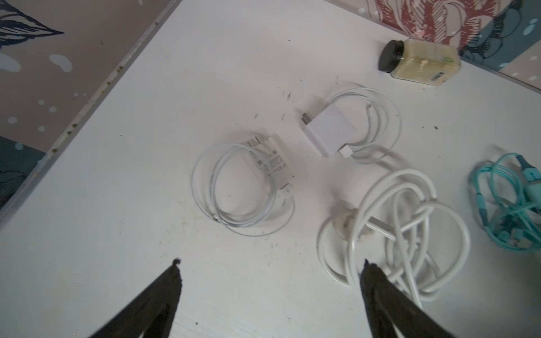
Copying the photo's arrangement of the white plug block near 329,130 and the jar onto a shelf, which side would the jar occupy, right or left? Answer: right
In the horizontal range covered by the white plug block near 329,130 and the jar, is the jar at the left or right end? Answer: right
